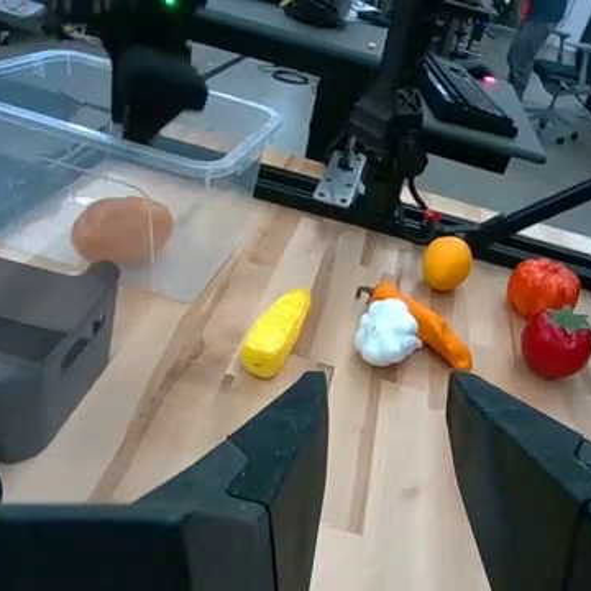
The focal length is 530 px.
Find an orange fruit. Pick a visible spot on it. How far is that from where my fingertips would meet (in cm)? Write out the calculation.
Where the fingertips would meet: at (390, 393), depth ~ 11.0 cm
Orange fruit: at (447, 253), depth ~ 60.2 cm
Ahead = object depth - fingertip depth = 60.2 - 11.0 = 49.2 cm
Right of the fingertips ~ 11.0 cm
Down from the fingertips ~ -7.2 cm
Straight-line distance = sqrt(ahead**2 + right**2 + down**2) = sqrt(49.2**2 + 11.0**2 + (-7.2)**2) = 50.9 cm
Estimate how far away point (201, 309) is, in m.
0.50
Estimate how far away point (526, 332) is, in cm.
54.0
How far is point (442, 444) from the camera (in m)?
0.43
